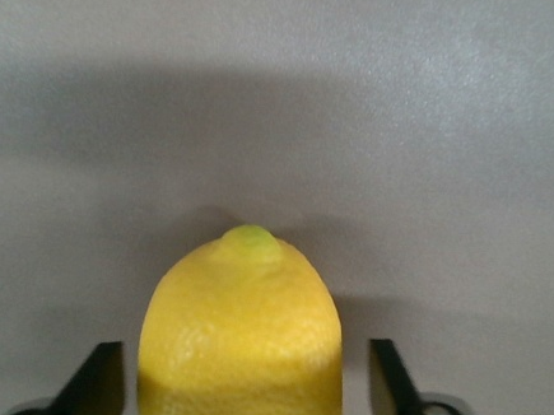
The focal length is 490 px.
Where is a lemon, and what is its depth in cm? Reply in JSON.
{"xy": [240, 383], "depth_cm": 11.9}
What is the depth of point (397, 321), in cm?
17.7
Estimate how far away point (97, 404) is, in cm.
13.0
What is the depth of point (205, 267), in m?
0.14
